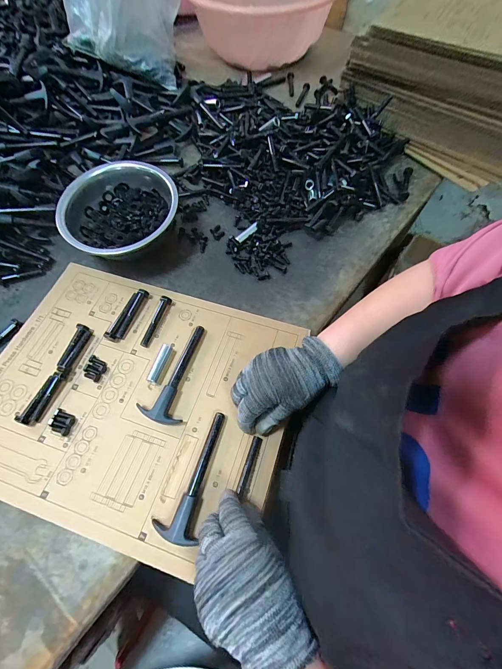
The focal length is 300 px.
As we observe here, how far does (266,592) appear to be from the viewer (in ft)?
0.720

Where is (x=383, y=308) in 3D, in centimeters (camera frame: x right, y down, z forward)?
(14.6, -2.9, 32.9)

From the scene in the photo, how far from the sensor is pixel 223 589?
221mm

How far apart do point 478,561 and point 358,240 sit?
458 millimetres

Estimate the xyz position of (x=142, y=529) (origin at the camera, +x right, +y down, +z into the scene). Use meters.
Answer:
(-0.110, 0.198, 0.301)

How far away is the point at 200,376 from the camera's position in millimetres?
378

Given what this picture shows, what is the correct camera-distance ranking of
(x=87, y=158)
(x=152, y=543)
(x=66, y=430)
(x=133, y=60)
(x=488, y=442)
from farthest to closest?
(x=133, y=60), (x=87, y=158), (x=66, y=430), (x=152, y=543), (x=488, y=442)

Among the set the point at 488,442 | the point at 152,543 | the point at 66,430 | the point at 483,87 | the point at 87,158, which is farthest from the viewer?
the point at 87,158

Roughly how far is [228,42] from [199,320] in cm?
75.7

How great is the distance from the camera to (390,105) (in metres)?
0.567

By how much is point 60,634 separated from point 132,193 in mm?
567

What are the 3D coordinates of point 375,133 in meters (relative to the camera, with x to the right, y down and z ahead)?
(0.234, -0.379, 0.560)

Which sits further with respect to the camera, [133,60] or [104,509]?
[133,60]

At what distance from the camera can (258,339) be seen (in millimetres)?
397

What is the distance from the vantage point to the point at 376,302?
342 mm

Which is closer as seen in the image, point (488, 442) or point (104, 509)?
point (488, 442)

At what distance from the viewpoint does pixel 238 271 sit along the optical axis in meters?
0.465

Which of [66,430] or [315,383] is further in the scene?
[66,430]

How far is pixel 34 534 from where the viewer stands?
1.030ft

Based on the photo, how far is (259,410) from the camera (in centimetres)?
30.6

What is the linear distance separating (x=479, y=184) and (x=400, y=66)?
0.253 meters

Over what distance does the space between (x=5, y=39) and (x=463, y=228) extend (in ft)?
4.826

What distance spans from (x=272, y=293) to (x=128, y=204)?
0.289 meters
